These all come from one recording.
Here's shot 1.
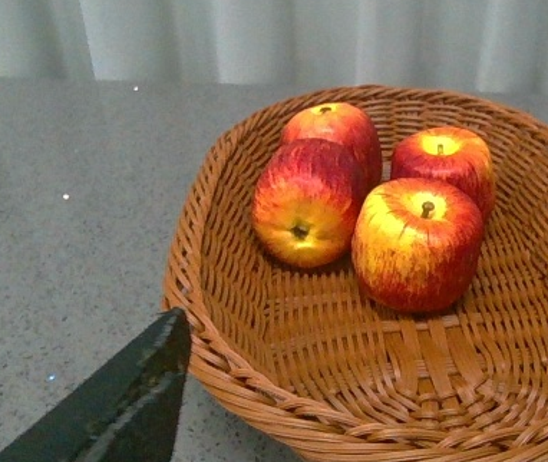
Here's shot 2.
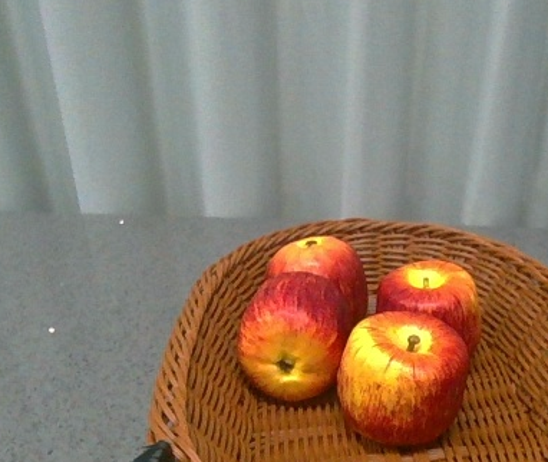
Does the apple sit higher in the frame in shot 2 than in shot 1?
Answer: No
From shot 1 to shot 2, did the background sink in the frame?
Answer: Yes
